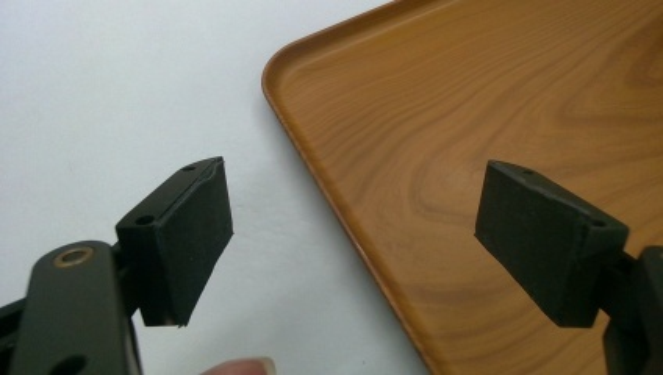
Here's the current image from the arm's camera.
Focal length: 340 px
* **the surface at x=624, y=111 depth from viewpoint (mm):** 175
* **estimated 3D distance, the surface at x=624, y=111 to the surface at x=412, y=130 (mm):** 110
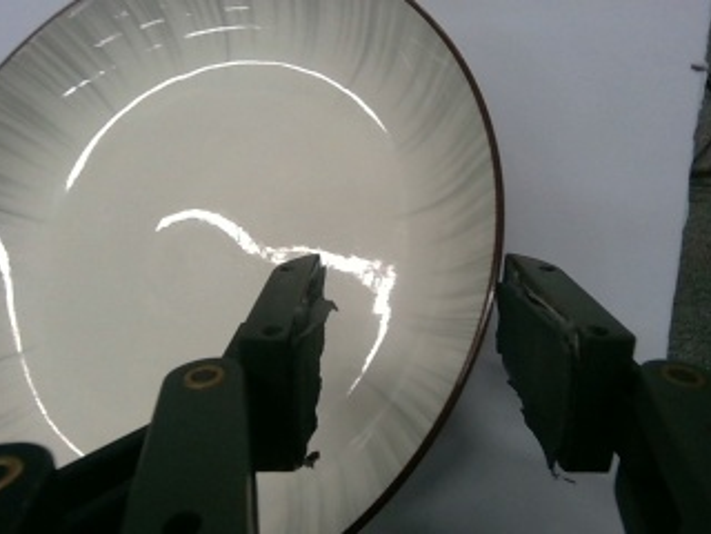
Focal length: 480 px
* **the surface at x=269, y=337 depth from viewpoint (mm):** 74
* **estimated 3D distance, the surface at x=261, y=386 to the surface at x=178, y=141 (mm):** 117
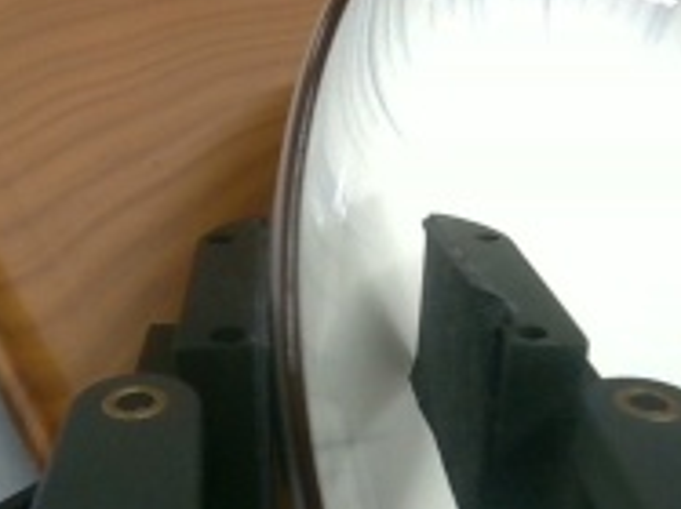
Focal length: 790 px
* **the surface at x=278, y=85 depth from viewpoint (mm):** 137
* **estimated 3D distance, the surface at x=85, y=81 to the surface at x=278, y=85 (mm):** 33
